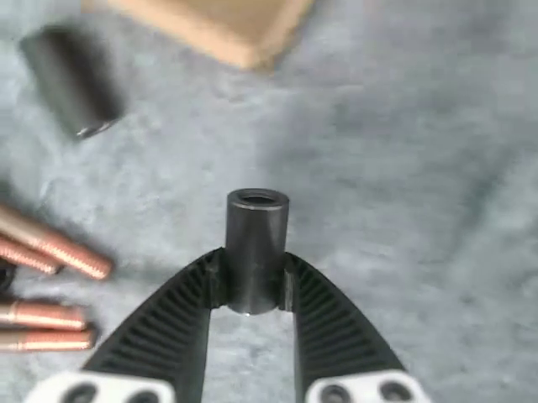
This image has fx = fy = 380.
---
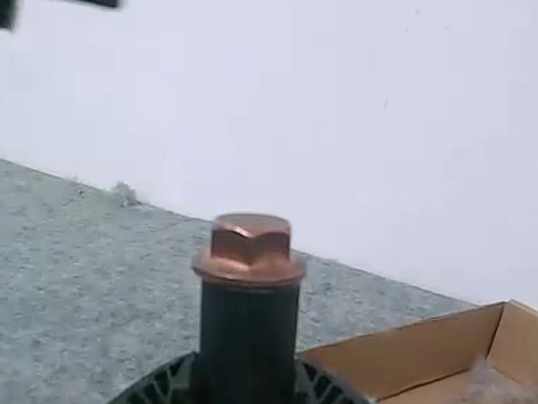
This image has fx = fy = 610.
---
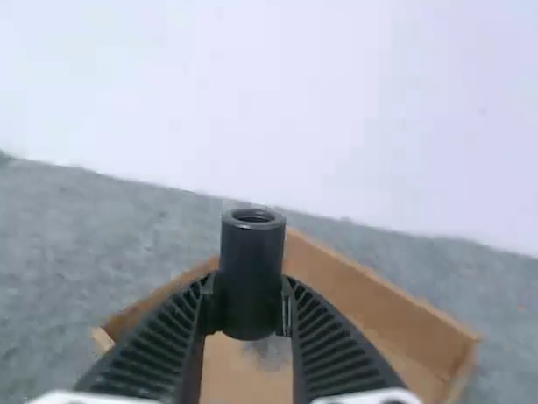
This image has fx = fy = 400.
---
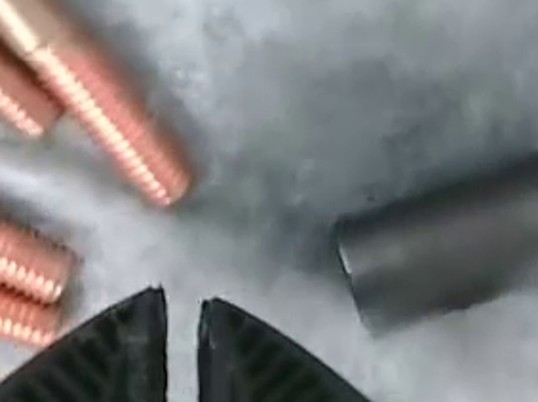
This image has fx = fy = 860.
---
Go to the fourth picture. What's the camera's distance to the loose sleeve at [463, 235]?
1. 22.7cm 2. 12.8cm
2
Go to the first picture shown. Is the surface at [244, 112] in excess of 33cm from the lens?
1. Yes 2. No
2
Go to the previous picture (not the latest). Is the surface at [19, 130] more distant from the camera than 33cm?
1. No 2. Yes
2
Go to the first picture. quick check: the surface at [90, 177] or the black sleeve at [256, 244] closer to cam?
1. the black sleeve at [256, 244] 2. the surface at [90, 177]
1
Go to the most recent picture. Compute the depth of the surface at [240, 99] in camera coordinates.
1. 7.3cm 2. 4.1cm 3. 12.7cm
3
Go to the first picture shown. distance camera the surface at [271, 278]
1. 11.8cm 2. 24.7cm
1
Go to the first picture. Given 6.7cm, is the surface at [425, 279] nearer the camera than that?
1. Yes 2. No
2
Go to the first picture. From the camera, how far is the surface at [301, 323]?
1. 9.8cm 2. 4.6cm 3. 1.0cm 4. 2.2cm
1
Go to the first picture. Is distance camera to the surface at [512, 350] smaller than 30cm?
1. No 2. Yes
2
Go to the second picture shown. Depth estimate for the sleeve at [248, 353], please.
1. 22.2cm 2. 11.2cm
2
